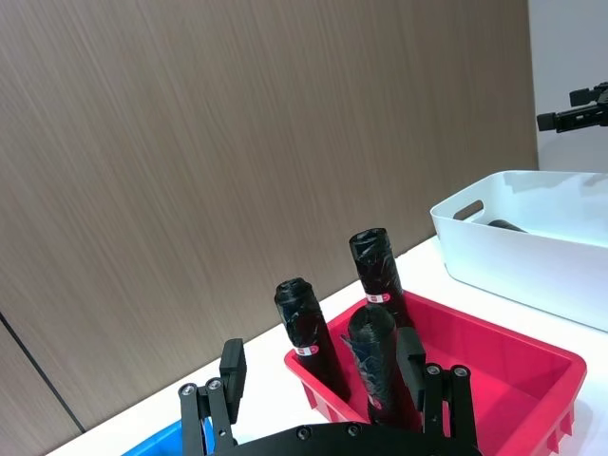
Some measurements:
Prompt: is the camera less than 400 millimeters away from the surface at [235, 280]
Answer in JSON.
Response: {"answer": false}

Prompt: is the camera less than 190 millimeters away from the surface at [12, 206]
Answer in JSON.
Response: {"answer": false}

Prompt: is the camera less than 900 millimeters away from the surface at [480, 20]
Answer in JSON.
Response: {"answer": true}

